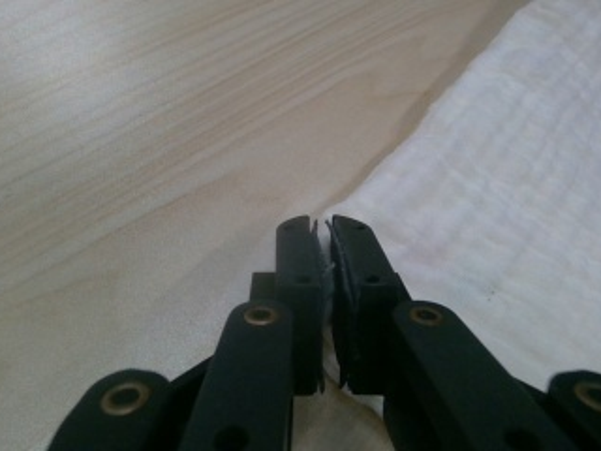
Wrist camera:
point (541, 277) depth value - 11 cm
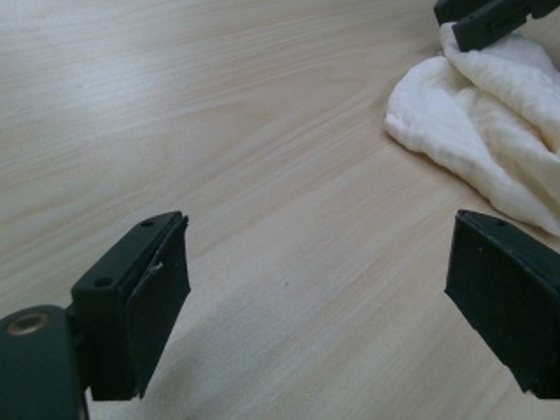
point (494, 182) depth value - 20 cm
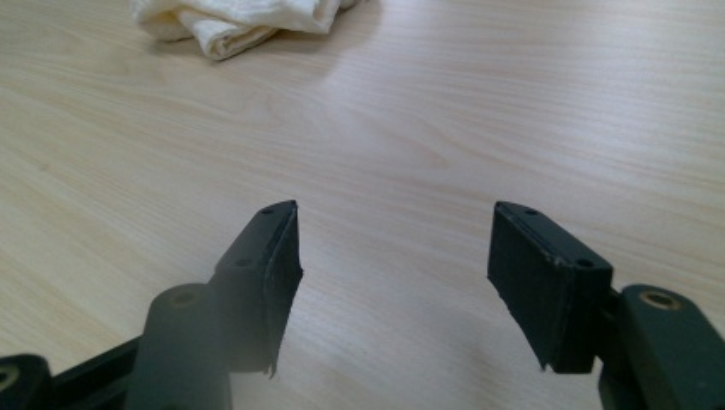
point (269, 185) depth value - 18 cm
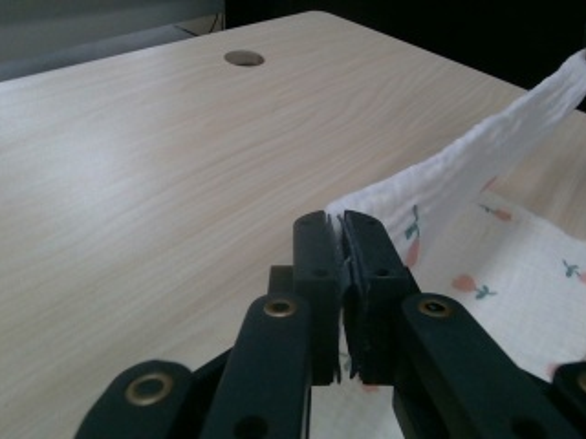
point (116, 28) depth value - 145 cm
